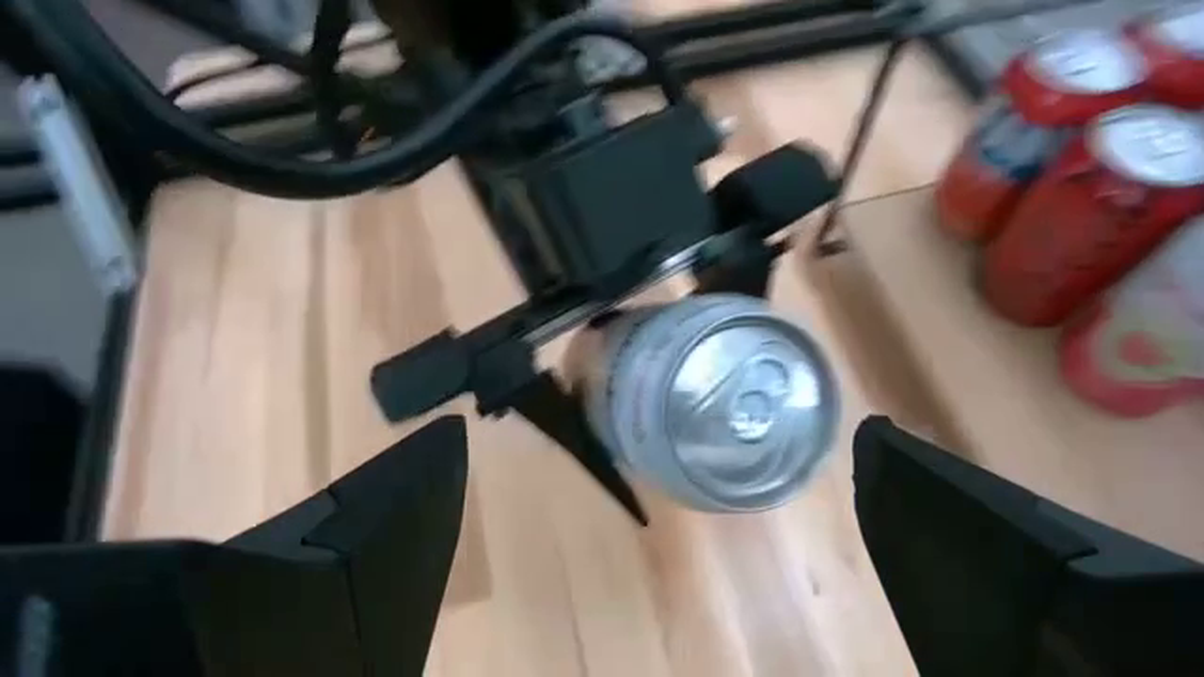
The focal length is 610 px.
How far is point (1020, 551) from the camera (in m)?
0.067
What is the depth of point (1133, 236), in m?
0.290
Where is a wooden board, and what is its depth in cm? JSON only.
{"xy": [1114, 467], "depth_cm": 33.1}
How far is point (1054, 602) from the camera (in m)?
0.063
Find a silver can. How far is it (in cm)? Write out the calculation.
Location: (704, 384)
Opposite edges: (668, 304), (761, 508)
Size in pixels = √((761 - 668)² + (508 - 304)²) = 224 px
Physical size ≈ 6.2 cm
Depth = focal length × physical size / size in pixels = 610 × 6.2 / 224 = 16.9 cm
